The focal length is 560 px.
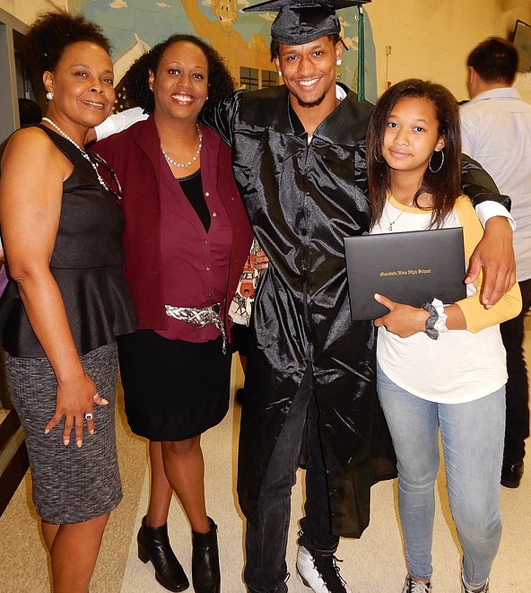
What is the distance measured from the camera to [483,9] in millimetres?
8772

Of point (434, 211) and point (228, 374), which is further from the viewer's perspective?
point (228, 374)

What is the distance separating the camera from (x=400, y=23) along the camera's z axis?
7.31m

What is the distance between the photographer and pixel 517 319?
247 cm

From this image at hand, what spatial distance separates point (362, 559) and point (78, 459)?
48.7 inches

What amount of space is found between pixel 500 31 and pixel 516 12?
68cm

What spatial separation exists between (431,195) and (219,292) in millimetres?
653

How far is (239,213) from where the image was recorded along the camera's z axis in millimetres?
1657

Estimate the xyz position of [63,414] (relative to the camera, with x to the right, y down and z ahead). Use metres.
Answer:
(-0.48, 0.28, 1.34)

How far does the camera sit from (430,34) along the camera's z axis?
781 cm

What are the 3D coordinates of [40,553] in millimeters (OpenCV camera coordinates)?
(-845, 965, 2089)

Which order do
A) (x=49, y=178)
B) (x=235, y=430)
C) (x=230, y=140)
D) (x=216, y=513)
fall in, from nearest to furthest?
(x=49, y=178)
(x=230, y=140)
(x=216, y=513)
(x=235, y=430)

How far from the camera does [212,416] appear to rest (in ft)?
5.78

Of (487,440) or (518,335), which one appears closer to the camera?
(487,440)

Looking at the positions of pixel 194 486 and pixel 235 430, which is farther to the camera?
pixel 235 430

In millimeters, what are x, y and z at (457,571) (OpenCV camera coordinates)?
(690, 989, 2024)

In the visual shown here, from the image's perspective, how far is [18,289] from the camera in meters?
1.36

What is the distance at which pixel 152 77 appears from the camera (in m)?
1.74

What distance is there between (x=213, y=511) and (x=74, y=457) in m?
1.17

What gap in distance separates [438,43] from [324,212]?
301 inches

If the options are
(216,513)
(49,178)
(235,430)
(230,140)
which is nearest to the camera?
(49,178)

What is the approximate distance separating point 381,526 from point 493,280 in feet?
4.64

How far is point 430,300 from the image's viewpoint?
4.59 feet
